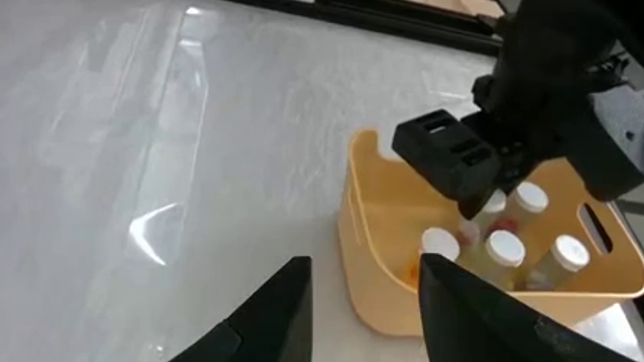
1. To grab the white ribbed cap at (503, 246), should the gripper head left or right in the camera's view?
right
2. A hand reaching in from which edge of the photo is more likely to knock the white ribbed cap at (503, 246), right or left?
right
